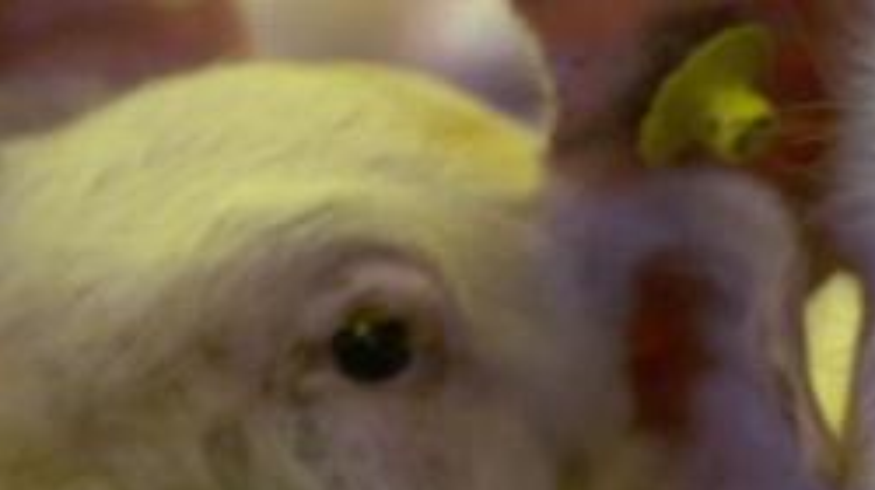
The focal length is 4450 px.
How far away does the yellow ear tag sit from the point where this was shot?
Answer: It's about 706 millimetres away.
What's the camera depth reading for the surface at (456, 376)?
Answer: 726 millimetres, roughly.
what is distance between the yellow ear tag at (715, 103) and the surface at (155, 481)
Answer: Straight line: 107 millimetres.
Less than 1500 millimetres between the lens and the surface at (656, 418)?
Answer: yes
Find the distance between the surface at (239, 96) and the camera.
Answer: The depth is 735 millimetres.
